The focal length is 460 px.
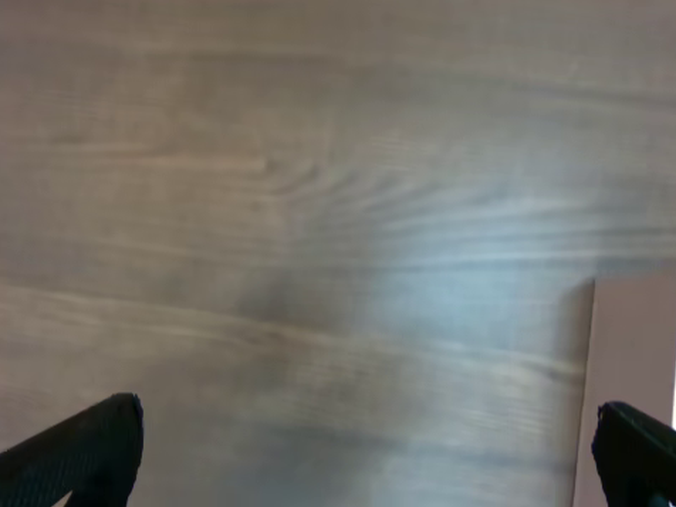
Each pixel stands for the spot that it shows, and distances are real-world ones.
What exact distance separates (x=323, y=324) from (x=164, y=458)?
0.490 ft

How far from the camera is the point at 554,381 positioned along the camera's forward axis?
0.323 m

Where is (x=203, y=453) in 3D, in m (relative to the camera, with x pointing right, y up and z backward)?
(-0.096, -0.145, -0.339)

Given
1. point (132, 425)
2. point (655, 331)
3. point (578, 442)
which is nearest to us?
point (132, 425)

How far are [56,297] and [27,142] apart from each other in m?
0.126

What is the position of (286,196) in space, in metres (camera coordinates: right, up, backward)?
(-0.039, 0.043, -0.357)

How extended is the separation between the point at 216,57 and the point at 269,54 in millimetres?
42

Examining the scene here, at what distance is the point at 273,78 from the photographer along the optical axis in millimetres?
370

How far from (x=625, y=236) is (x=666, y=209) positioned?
39 mm

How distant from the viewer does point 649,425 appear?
2.99 inches

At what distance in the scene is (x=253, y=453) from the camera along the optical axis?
13.23 inches

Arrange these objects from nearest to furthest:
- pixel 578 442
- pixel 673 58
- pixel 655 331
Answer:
pixel 655 331 → pixel 578 442 → pixel 673 58

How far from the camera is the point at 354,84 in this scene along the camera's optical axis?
1.194 feet

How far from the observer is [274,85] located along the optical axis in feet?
1.211

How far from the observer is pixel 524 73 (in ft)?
1.159

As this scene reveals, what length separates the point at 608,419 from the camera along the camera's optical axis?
87 mm

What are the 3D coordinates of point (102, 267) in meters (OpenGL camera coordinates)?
(-0.177, -0.011, -0.362)

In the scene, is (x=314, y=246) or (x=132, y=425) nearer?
(x=132, y=425)

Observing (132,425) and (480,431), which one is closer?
(132,425)

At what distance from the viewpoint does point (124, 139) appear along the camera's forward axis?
37.4 centimetres

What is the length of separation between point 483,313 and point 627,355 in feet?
0.318

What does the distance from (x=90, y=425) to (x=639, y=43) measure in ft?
1.429

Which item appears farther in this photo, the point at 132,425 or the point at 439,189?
the point at 439,189
